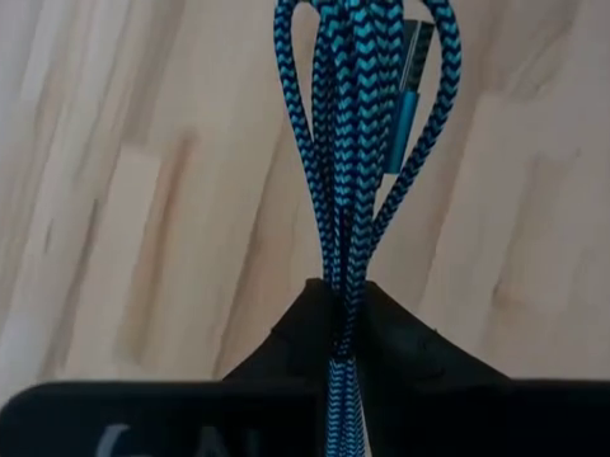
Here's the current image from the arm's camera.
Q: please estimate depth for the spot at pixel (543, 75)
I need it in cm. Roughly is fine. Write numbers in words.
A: thirty centimetres
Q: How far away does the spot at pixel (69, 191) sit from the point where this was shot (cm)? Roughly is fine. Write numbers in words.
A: thirty-six centimetres
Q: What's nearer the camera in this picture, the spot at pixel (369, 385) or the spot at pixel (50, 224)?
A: the spot at pixel (369, 385)
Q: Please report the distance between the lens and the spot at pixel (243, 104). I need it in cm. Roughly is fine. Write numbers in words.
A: thirty-three centimetres
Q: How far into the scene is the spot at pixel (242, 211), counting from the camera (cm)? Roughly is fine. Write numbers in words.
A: thirty-three centimetres
